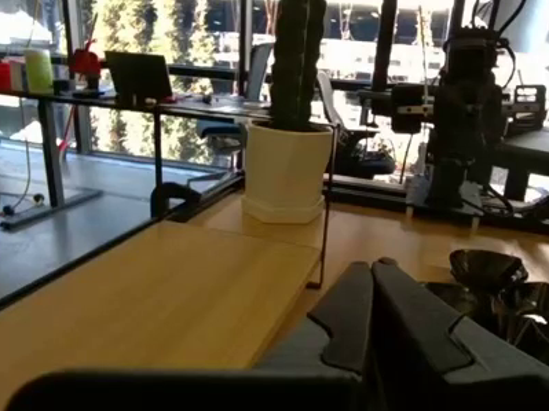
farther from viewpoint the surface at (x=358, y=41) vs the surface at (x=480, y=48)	surface at (x=358, y=41)
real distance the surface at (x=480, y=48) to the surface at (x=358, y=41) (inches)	101
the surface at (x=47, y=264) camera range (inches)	79
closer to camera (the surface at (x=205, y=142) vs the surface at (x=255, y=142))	surface at (x=255, y=142)
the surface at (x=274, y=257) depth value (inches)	18
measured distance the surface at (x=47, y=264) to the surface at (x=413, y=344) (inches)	87
